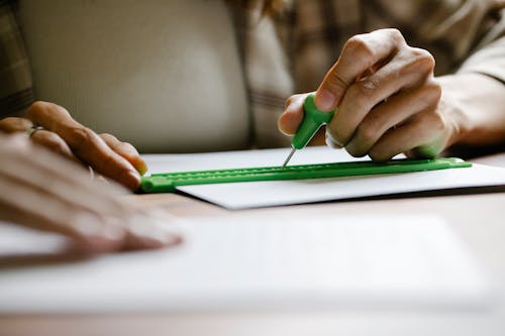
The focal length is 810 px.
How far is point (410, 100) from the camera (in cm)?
51.0
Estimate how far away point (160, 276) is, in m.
0.31
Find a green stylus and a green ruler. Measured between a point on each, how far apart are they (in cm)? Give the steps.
Green stylus: at (308, 125), depth ≈ 49.3 cm
Green ruler: at (295, 173), depth ≈ 47.3 cm
Difference in the image plane ≈ 3.0 cm
Depth difference = 49.3 - 47.3 = 2.0 cm
Distance = √(difference in the image plane² + depth difference²) = √(3.0² + 2.0²) = 3.6 cm
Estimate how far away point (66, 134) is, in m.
0.47
